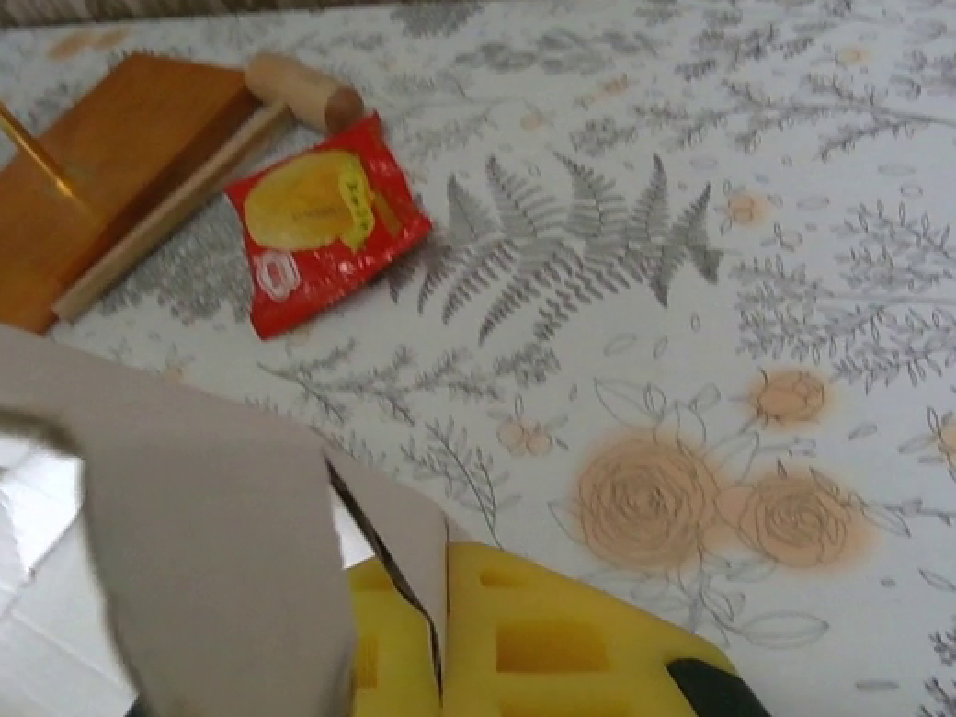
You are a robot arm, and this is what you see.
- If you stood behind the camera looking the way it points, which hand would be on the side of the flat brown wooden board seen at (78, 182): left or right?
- left
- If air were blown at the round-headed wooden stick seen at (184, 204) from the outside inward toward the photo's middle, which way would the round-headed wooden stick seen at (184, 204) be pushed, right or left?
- right
